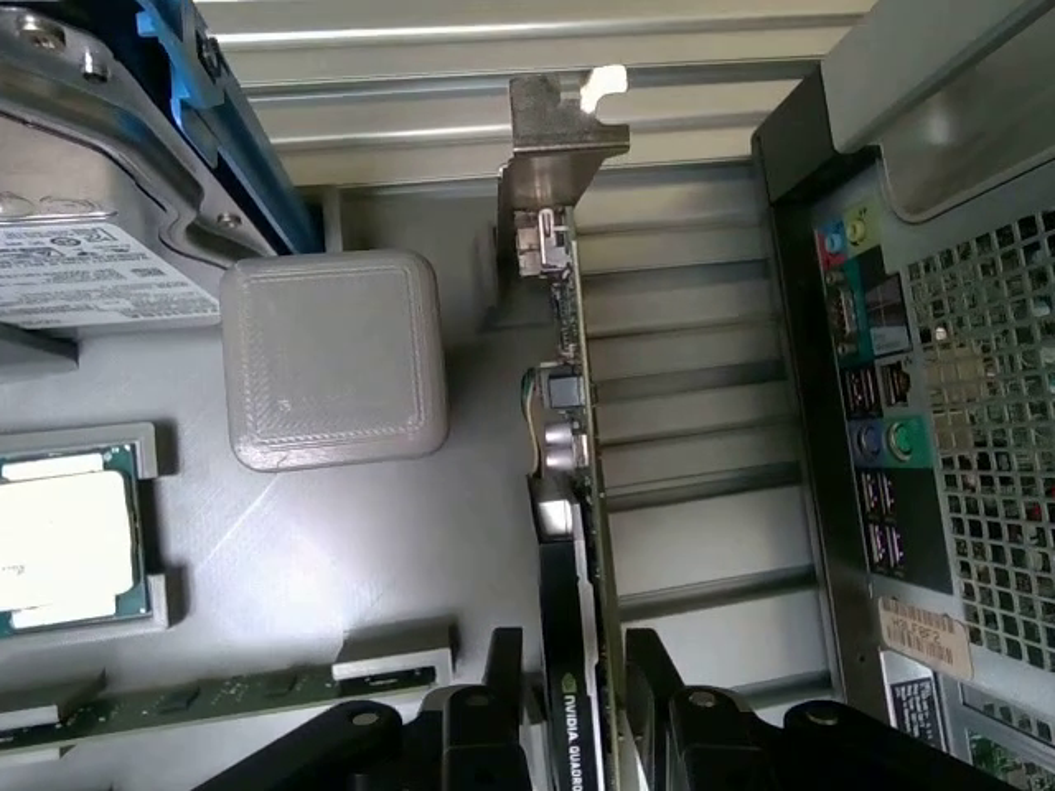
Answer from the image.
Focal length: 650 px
the ribbed silver metal tabletop at x=709, y=414 camera distance (m) = 0.238
farther from camera (the silver metal end bracket at x=554, y=149 vs the square silver processor chip at x=60, y=551) = square silver processor chip
measured distance the gpu at x=569, y=544 to the grey square plastic block at x=335, y=360 (m) = 0.081
